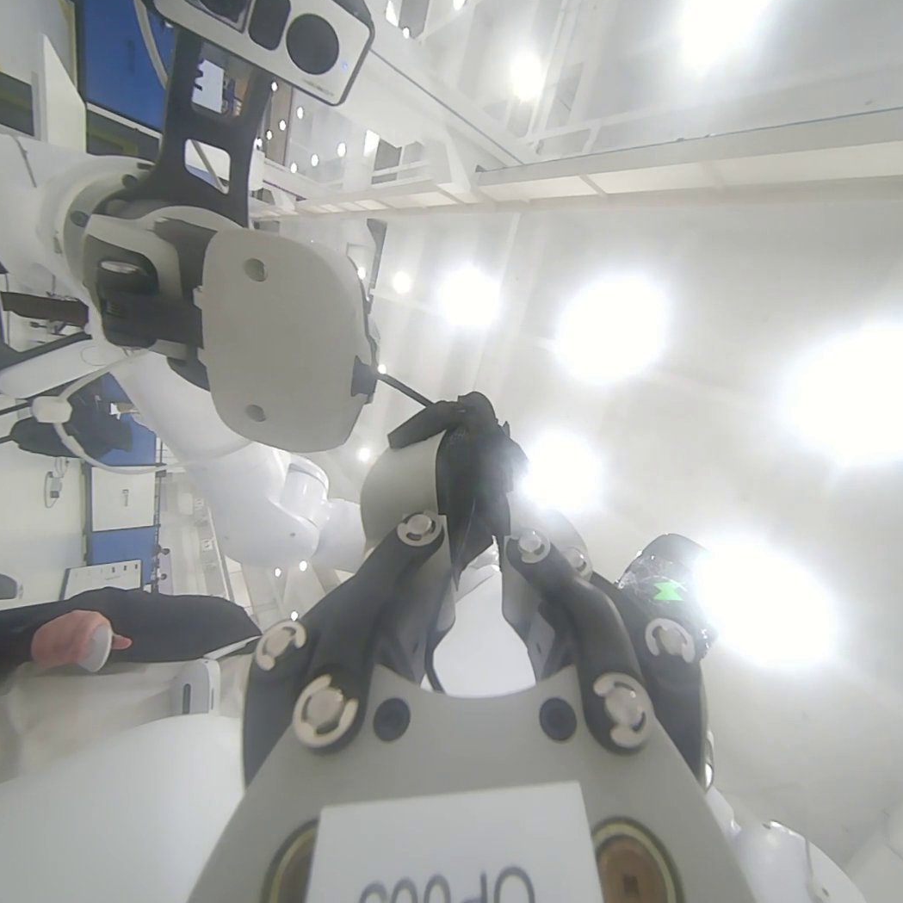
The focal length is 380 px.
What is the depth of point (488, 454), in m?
0.117
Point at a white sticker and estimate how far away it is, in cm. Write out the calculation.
Position in the image: (522, 844)
Edge pixels: (317, 842), (591, 842)
Apparent size = 591 - 317 = 274 px
Actual size: about 3.5 cm
Depth = focal length * actual size / apparent size = 380 * 3.5 / 274 = 4.9 cm
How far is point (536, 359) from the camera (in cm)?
511.5
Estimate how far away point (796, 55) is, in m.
3.240
